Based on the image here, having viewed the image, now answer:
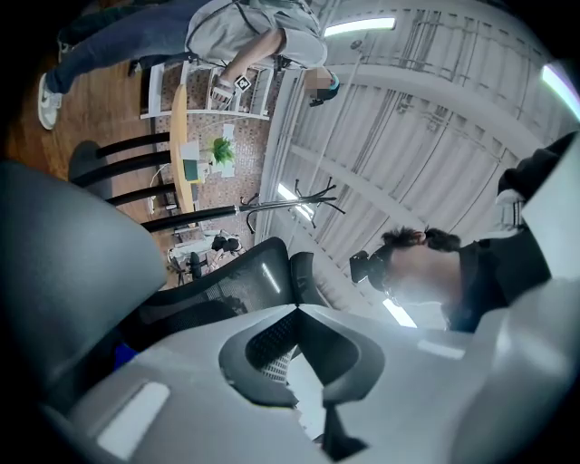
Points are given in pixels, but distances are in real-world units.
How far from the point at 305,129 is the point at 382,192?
2.099m

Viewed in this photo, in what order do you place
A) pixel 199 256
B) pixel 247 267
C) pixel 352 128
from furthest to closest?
pixel 199 256 > pixel 352 128 > pixel 247 267

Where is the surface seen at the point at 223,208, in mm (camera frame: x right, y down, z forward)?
(-315, -115, 573)

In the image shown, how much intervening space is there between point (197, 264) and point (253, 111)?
3.000 metres

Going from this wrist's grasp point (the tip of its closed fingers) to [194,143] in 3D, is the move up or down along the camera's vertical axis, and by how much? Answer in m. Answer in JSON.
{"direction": "up", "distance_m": 0.502}

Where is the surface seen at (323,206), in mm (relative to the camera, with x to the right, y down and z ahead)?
(600, -567, 2673)

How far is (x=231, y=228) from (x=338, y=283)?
125.48 inches

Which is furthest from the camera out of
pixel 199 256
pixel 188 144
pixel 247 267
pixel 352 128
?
pixel 199 256

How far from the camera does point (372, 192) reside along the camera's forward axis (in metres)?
1.660

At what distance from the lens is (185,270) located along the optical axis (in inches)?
86.19

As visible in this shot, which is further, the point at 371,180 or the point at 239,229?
the point at 239,229

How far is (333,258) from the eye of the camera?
2755mm

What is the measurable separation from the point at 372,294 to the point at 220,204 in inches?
151.53

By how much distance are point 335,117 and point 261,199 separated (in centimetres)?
260.1

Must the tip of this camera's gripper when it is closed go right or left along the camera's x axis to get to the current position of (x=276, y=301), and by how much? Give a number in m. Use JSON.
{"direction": "left", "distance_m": 0.068}

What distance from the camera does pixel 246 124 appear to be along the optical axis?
2276 mm

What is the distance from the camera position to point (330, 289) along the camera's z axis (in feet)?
9.412

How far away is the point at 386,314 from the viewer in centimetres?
191.2

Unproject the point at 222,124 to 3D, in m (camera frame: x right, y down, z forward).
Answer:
(-1.370, -2.136, 2.058)

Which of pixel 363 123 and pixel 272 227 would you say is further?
pixel 272 227

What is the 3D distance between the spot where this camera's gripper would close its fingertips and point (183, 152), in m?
0.813

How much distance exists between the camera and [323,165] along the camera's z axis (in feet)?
7.056

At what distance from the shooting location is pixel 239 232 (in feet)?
13.306

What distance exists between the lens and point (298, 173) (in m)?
2.854

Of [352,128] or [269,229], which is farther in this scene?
[269,229]

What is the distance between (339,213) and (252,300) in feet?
7.581

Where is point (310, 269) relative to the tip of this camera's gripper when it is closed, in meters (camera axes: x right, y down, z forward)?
(0.069, 0.105, 0.489)
